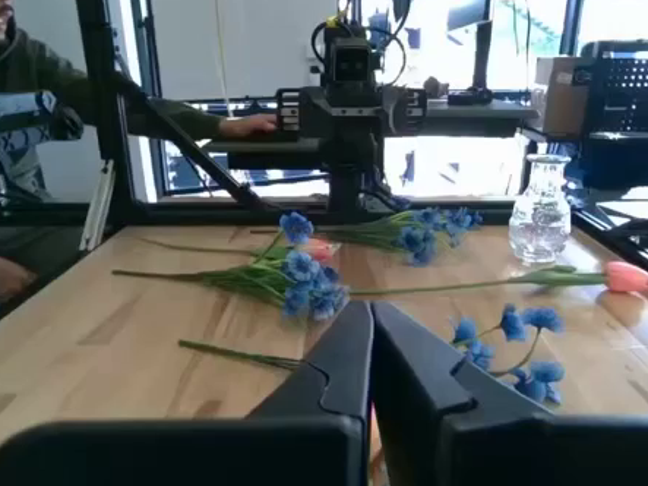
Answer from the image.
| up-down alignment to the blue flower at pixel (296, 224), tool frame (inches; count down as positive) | 3.7 |
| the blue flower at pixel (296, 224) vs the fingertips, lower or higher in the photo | higher |
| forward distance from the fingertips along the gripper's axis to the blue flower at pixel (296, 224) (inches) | 13.7 |
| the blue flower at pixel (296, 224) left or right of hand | left |
